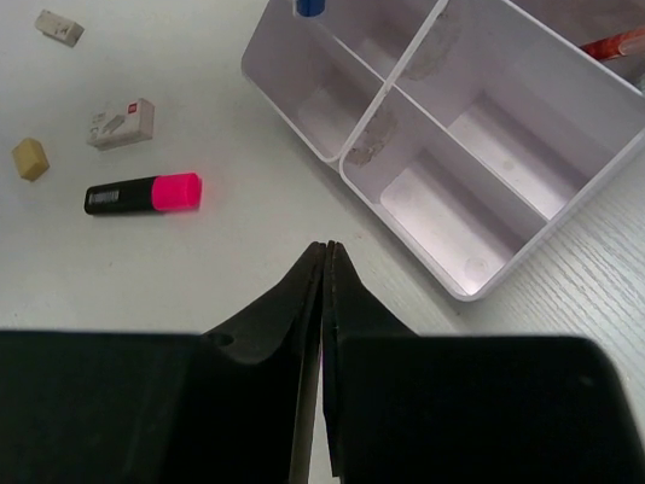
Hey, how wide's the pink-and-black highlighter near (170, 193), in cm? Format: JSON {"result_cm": 2.5}
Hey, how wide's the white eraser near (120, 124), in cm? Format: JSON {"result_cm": 3.4}
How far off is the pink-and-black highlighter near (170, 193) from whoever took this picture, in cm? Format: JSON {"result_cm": 34.5}
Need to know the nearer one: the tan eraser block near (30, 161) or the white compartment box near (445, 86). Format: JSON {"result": "white compartment box"}
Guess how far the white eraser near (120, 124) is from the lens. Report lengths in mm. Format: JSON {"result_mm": 380}
